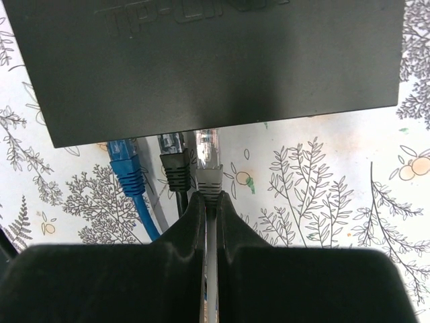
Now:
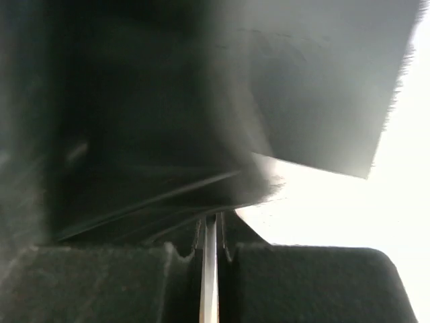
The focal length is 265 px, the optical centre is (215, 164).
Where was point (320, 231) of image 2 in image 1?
[330, 204]
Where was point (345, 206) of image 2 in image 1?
[363, 184]
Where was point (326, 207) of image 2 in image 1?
[345, 181]
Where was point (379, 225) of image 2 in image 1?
[387, 207]
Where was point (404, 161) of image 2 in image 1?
out of view
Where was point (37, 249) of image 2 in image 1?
on the gripper
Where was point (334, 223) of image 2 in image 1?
[346, 198]
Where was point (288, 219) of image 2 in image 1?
[302, 186]
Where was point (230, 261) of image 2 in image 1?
on the gripper
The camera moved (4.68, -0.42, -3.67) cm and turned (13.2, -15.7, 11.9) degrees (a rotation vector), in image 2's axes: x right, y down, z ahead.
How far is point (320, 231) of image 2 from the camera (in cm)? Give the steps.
Same point in image 1: (330, 204)
Lens distortion: small
Without the rotation = (330, 204) rotated by (-13.2, 15.7, -11.9) degrees = (457, 244)
Shift in x = 457 - 320 = 137 px
Pixels from centre = 457 - 215 = 242 px
Depth = (focal length * move right - pixels from centre * move ahead) / shift = (265 * 4.68 - 242 * (-3.67)) / 137 = (1240.2 - (-888.14)) / 137 = 2128.34 / 137 = 15.5 cm
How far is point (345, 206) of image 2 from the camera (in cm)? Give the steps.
Same point in image 1: (363, 184)
Lens distortion: small
Without the rotation = (363, 184) rotated by (-13.2, 15.7, -11.9) degrees = (496, 211)
Shift in x = 496 - 345 = 151 px
Pixels from centre = 496 - 215 = 281 px
Depth = (focal length * move right - pixels from centre * move ahead) / shift = (265 * 4.68 - 281 * (-3.67)) / 151 = (1240.2 - (-1031.27)) / 151 = 2271.47 / 151 = 15.0 cm
